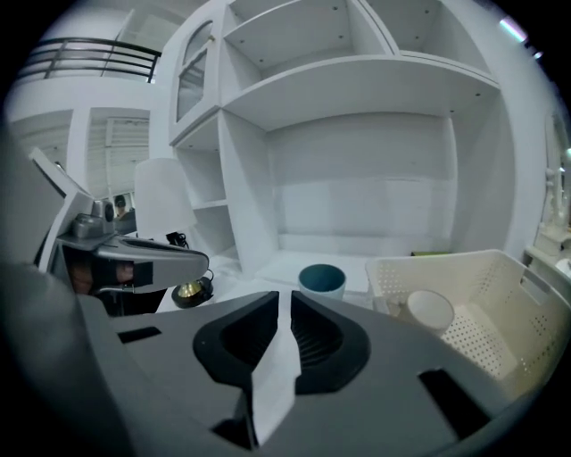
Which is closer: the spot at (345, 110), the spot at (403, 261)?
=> spot at (403, 261)
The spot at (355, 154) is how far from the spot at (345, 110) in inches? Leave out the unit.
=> 5.9
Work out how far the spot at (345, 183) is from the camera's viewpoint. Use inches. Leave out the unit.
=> 17.1
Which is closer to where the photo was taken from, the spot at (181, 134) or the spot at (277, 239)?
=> spot at (181, 134)
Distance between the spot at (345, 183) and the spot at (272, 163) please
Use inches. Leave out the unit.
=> 11.7
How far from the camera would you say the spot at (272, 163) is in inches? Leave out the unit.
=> 20.5
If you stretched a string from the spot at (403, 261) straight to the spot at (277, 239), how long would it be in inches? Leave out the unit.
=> 18.0
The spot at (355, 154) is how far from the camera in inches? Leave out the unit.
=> 15.5
